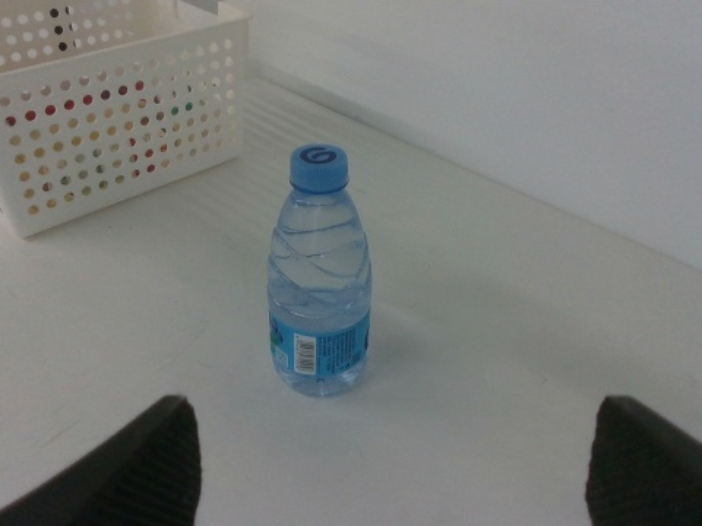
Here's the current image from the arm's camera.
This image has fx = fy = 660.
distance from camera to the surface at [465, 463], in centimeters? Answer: Its depth is about 39.4 centimeters.
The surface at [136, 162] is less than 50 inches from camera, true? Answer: Yes.
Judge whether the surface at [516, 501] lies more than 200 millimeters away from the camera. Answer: Yes.
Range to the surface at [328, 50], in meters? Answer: I'd estimate 0.761 meters.
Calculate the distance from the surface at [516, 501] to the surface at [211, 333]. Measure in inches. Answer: That's roughly 9.2 inches.
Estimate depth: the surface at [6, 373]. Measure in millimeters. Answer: Estimated at 431 millimeters.
